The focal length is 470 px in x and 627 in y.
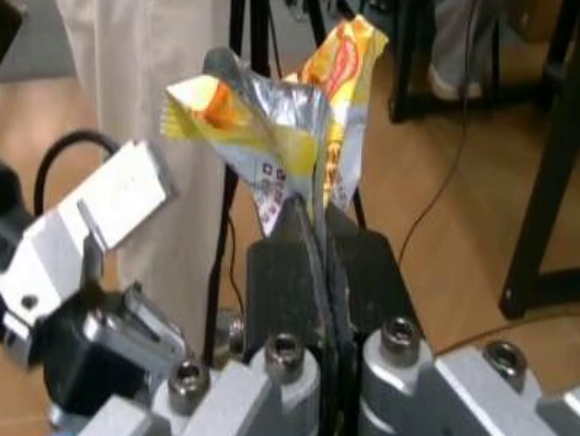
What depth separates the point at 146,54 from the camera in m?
0.632

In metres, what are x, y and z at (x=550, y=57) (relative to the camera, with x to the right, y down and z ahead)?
(1.140, -0.529, 2.146)

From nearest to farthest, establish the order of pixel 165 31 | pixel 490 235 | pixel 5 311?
pixel 5 311, pixel 165 31, pixel 490 235

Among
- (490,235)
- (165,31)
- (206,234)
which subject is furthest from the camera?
(490,235)

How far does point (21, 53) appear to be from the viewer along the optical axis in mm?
2378

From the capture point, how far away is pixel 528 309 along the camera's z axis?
55.08 inches

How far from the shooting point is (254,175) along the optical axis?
134mm

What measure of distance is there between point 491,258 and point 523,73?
1116mm

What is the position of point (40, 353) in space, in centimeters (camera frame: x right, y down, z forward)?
(-12.1, 4.9, 22.1)

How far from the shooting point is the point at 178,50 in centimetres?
63.7

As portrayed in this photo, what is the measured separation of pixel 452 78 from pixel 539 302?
84.3 cm

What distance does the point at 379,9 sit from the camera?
2403mm

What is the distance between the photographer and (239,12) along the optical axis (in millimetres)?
711

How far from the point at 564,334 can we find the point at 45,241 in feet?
4.760

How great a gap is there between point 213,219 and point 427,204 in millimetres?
1135

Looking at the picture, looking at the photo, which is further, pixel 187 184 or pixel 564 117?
pixel 564 117

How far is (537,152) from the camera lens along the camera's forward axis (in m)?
1.950

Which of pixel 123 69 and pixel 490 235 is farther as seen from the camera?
pixel 490 235

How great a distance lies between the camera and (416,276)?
1.485 meters

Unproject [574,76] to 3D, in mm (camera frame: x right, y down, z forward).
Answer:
(628, -234, 1081)

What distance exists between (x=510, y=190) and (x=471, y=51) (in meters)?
0.434

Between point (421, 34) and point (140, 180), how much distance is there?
1962 millimetres

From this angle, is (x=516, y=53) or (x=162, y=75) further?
(x=516, y=53)
